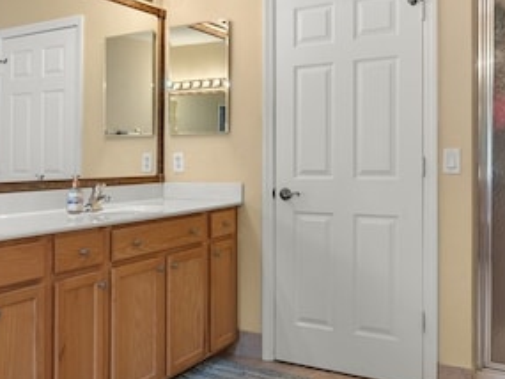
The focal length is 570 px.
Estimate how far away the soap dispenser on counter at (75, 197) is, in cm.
270.4
